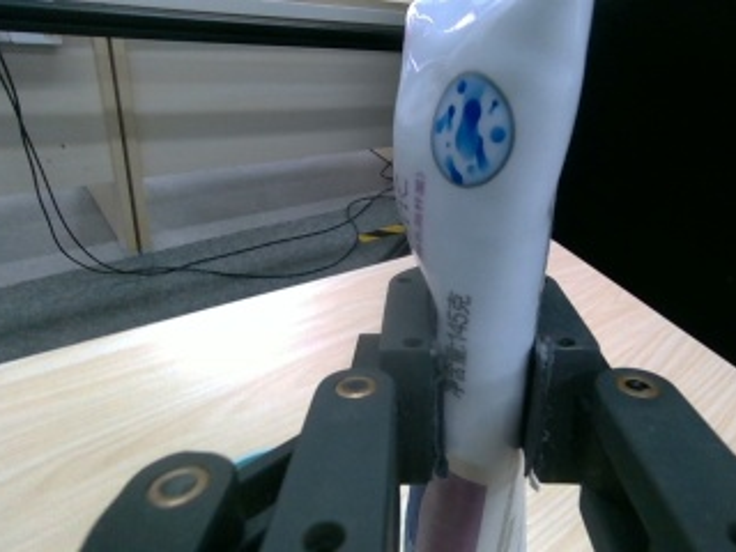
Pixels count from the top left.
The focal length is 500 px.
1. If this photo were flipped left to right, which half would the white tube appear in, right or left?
left
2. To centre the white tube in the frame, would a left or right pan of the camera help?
right
